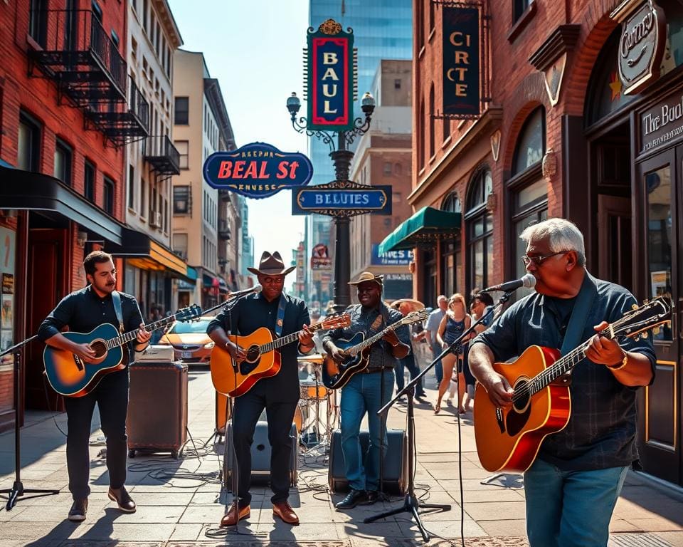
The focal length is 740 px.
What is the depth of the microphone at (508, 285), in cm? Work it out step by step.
Edges: (480, 292), (531, 274)
True size across the view ≈ 35.2 cm
Size in pixels = √((531 - 480)² + (292 - 274)²) = 54 px
Depth = focal length · true size / size in pixels = 740 · 35.2 / 54 = 482.4 cm
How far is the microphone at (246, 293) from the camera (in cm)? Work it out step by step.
Edges: (227, 297), (261, 287)
True size across the view ≈ 30.9 cm
Size in pixels = √((261 - 227)² + (297 - 287)²) = 35 px
Depth = focal length · true size / size in pixels = 740 · 30.9 / 35 = 653.3 cm
